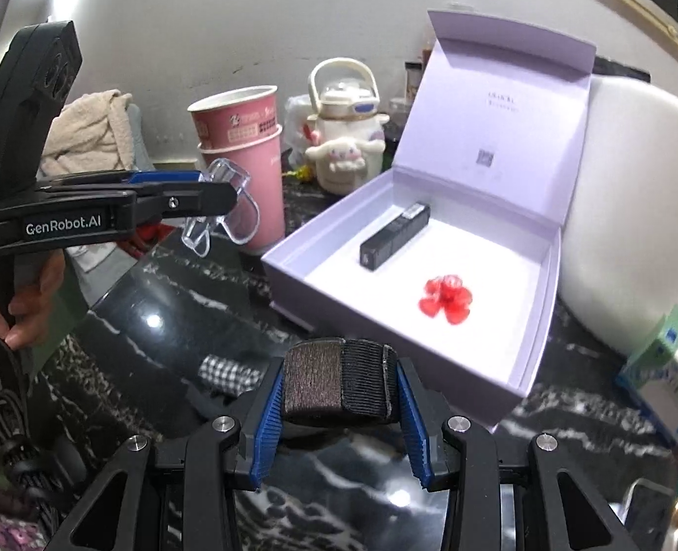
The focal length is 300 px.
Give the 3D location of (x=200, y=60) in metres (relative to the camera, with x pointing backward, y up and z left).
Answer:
(-0.630, 0.609, 0.390)

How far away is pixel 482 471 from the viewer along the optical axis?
5.2 cm

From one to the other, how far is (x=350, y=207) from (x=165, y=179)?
201 millimetres

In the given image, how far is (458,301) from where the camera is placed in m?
0.259

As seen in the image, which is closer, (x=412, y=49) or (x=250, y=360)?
(x=250, y=360)

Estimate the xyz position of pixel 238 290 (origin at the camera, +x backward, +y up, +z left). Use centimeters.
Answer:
(-30.1, -1.5, 10.4)

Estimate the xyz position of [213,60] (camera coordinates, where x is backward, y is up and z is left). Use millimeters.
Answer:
(-619, 586, 341)

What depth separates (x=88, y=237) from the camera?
0.084 m

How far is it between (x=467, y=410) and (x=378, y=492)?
0.084 metres

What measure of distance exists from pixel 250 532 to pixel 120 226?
0.627ft

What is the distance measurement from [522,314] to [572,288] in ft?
0.227

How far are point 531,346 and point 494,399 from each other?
0.211ft

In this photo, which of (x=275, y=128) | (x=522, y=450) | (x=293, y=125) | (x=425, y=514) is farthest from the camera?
(x=293, y=125)

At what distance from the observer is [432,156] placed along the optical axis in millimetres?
339

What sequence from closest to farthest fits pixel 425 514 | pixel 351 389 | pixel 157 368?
pixel 351 389
pixel 425 514
pixel 157 368

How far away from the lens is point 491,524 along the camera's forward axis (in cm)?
3.8

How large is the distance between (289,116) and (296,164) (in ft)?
0.281

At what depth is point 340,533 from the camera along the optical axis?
0.454 ft

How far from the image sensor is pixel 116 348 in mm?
246

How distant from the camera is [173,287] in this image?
309 millimetres

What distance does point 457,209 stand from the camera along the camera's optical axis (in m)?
0.341

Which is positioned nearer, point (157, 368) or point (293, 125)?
point (157, 368)
